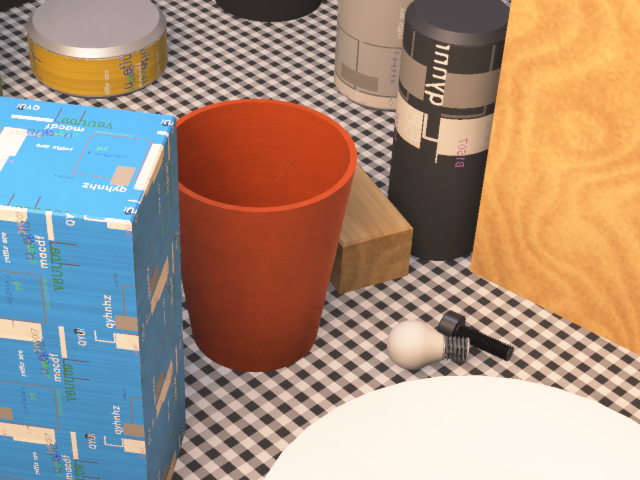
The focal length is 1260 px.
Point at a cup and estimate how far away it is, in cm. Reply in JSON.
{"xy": [254, 251], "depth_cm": 52.7}
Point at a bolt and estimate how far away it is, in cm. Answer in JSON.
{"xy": [476, 339], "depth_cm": 59.5}
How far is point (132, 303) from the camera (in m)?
0.42
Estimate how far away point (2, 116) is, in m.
0.45
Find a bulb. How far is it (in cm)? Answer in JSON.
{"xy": [423, 345], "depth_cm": 57.6}
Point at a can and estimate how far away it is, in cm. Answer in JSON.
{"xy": [97, 46], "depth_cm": 74.3}
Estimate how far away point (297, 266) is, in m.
0.54
